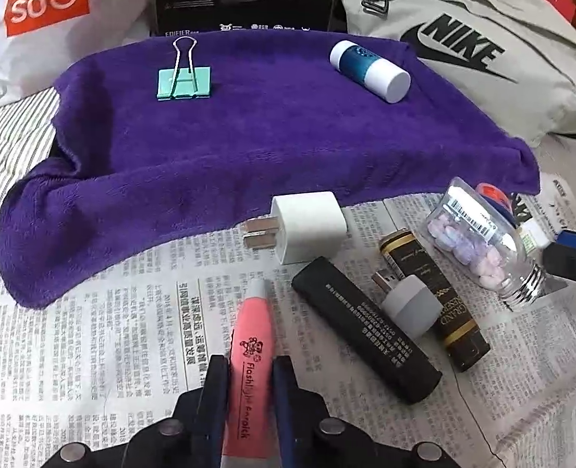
Checking pixel 321,39 against pixel 474,426, the one with less depth is pixel 474,426.
The distance of pixel 297,188 from pixel 321,39 is about 23 centimeters.
Comparing how far pixel 297,188 and pixel 74,426 are from the camera, the farther is pixel 297,188.
Pixel 141,127 and pixel 421,440 differ in depth, and the closer of them is pixel 421,440.
